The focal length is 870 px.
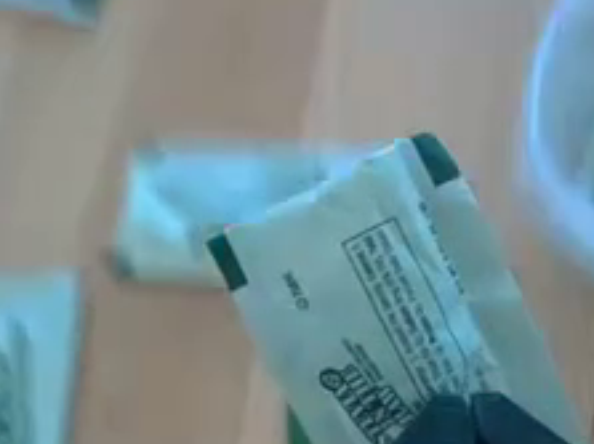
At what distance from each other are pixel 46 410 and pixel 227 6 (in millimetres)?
108

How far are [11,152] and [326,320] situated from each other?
5.34 inches

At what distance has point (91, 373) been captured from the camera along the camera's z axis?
19.9 centimetres

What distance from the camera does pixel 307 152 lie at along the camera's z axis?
0.671 feet

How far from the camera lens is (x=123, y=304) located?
0.664 feet

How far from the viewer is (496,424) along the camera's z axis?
0.091m

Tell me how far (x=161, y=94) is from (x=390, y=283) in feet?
0.402

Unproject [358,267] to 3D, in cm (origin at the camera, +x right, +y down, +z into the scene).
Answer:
(0.8, 0.6, 11.3)

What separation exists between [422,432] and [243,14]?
153mm

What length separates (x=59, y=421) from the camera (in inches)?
7.73

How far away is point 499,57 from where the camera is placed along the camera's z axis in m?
0.202

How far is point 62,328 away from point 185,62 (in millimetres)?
72

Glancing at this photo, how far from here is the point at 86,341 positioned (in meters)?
0.202

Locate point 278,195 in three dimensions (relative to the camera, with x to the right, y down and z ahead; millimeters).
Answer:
(-4, -6, 201)

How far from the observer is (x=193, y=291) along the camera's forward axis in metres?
0.200

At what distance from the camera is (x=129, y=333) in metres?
0.200

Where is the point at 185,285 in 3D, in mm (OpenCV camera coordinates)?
(-25, 15, 200)
